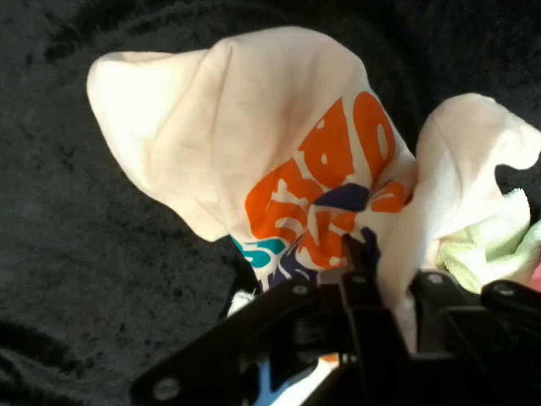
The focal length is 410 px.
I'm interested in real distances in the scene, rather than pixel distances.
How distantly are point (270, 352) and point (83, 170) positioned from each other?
197mm

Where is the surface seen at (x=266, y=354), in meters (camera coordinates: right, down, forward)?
(-0.001, 0.037, 0.102)

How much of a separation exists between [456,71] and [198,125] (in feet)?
0.56

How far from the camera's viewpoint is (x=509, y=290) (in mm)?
115

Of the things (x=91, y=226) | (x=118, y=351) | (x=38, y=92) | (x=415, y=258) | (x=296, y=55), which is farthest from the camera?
(x=118, y=351)

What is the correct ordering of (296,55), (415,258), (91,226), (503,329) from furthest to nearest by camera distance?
(91,226) > (296,55) > (415,258) > (503,329)

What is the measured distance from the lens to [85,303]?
0.966 feet

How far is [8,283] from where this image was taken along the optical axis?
0.28 metres

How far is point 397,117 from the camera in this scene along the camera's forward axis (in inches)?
10.72

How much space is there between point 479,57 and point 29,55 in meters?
0.27

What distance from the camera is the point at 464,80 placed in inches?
10.54

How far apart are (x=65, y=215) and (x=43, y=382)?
0.425 ft

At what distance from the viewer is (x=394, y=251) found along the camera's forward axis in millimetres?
133

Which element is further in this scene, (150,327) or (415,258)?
(150,327)

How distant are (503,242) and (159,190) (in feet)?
0.80

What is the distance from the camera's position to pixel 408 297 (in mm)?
127

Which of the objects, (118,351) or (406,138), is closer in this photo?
(406,138)

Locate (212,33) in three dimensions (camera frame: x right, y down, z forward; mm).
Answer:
(-32, -94, 234)

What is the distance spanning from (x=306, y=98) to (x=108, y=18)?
4.47 inches

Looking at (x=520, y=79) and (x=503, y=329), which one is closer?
(x=503, y=329)

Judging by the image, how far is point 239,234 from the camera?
0.22 metres

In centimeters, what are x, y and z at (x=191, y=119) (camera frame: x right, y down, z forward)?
(-4.1, -4.4, 22.1)

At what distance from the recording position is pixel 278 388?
112 mm
